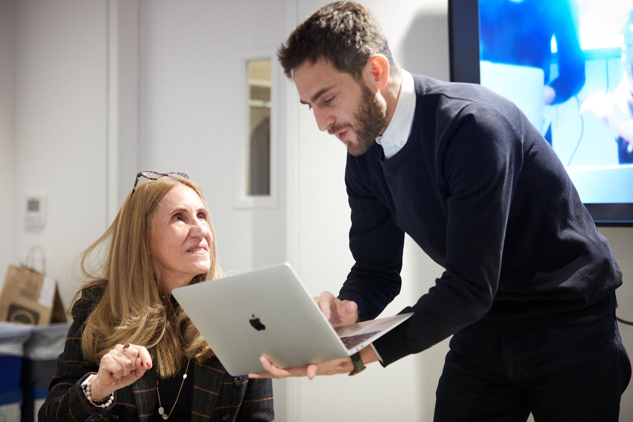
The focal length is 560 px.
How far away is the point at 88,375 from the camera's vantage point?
129 cm

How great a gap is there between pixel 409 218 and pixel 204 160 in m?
1.82

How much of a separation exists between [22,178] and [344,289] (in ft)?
8.82

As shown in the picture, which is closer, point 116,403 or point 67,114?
point 116,403

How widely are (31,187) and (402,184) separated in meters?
2.76

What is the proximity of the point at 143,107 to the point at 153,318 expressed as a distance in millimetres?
1836

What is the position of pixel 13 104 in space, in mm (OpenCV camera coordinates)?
(-1815, -640, 3328)

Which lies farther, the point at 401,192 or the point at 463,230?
the point at 401,192

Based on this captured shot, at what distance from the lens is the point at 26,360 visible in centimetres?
266

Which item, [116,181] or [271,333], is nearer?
[271,333]

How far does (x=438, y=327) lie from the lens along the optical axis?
1.00m

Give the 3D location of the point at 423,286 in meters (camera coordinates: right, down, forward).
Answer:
(0.40, 0.28, 2.08)

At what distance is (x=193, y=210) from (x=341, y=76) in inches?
26.3

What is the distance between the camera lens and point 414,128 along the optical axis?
1.14 m

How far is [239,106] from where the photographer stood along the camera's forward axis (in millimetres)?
2766

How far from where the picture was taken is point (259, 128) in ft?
8.99

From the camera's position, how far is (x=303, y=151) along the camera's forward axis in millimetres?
2256

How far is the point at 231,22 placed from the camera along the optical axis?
280 centimetres

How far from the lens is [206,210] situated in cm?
163

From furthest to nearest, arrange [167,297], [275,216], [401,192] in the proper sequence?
1. [275,216]
2. [167,297]
3. [401,192]

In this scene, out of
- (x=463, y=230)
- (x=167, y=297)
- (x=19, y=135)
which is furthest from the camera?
(x=19, y=135)

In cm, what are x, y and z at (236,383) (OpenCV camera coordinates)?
(-20, 43, 140)

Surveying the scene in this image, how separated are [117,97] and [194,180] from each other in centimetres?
57
